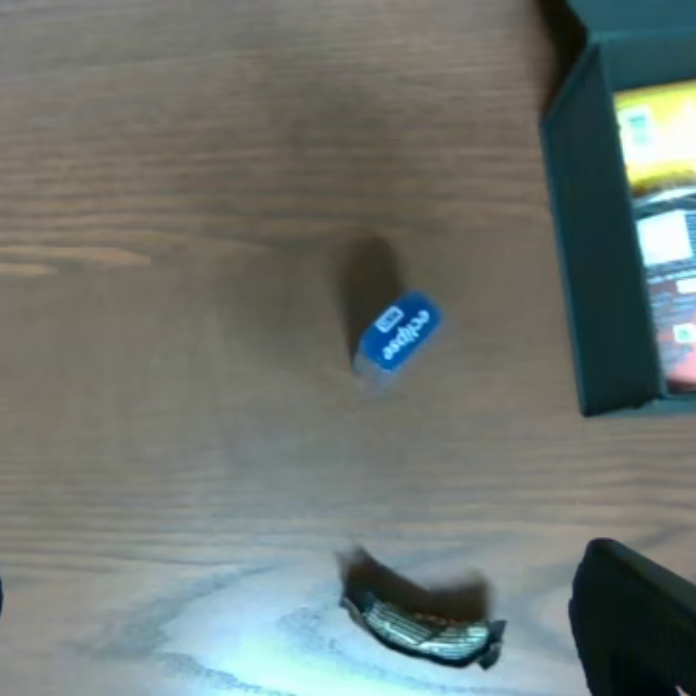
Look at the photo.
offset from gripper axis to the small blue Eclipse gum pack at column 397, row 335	0.05 m right, then 0.05 m down.
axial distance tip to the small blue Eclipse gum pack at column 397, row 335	0.19 m.
